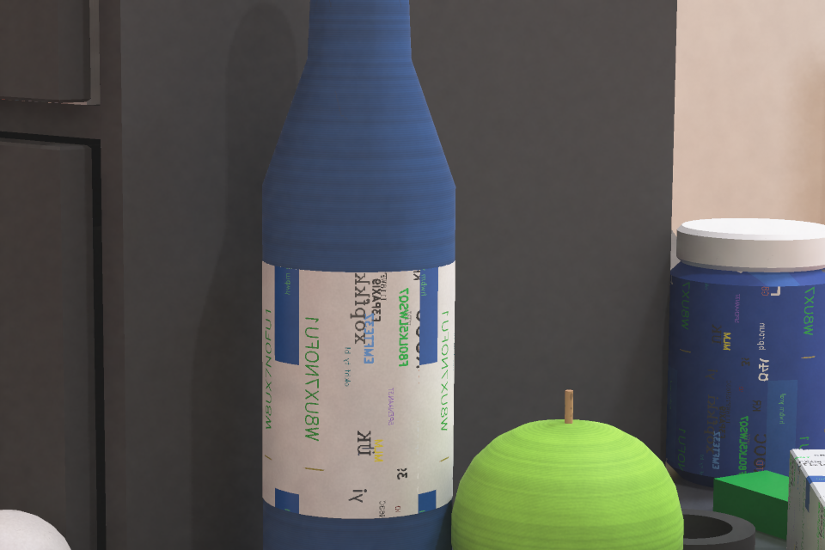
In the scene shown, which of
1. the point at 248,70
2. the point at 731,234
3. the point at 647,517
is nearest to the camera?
the point at 647,517

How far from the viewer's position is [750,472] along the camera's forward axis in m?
0.801

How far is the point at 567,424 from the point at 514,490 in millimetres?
32

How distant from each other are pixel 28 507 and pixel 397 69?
18.0 cm

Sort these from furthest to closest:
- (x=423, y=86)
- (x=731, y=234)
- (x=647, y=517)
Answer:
(x=731, y=234), (x=423, y=86), (x=647, y=517)

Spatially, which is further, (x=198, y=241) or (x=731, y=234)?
(x=731, y=234)

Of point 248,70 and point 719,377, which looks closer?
point 248,70

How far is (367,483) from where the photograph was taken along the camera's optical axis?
0.604 m

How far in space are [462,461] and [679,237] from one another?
15.0cm

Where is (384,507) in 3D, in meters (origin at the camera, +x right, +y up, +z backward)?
(-0.008, -0.070, -0.606)

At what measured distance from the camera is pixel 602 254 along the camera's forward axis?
0.783m

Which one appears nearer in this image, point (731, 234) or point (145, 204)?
point (145, 204)

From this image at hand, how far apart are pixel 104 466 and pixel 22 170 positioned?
0.315 ft

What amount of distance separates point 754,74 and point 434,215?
10.332ft

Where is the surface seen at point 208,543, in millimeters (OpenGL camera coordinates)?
(-65, -86, -644)

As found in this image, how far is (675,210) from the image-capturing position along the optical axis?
364.9cm

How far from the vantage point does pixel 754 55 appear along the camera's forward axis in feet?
12.031

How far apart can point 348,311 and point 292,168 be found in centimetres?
4.6

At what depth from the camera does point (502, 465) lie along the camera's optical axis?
1.982ft

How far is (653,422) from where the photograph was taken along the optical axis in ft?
2.689

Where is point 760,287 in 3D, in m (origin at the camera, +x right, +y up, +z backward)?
(0.137, -0.005, -0.791)

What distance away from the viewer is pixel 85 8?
0.606m

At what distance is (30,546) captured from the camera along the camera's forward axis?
0.588m
